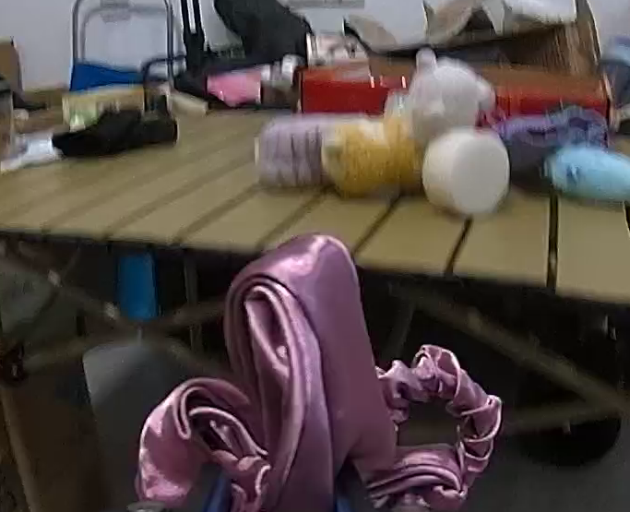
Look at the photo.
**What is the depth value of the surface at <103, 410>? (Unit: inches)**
45.7

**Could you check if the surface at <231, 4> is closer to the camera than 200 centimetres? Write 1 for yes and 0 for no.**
1

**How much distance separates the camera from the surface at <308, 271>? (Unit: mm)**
133

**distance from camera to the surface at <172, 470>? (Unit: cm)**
13.0

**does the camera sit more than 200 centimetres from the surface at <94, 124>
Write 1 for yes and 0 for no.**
0

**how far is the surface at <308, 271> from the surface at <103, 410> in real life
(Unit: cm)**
112.6

